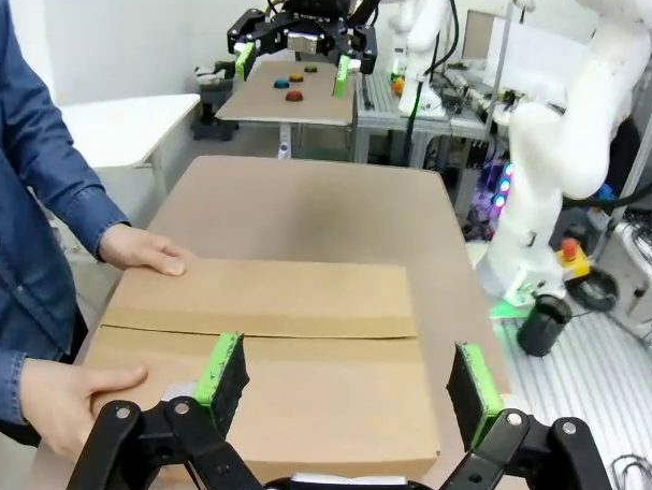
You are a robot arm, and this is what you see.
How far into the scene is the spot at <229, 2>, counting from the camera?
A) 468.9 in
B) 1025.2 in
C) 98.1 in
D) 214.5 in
C
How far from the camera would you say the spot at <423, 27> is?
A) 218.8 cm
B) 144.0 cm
B
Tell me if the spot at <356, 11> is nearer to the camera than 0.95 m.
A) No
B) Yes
B
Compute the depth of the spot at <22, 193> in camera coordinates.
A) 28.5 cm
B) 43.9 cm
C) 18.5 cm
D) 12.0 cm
B
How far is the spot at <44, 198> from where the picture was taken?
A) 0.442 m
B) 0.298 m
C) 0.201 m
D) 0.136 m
A
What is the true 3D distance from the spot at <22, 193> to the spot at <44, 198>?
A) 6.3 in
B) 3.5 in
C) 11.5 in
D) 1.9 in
D
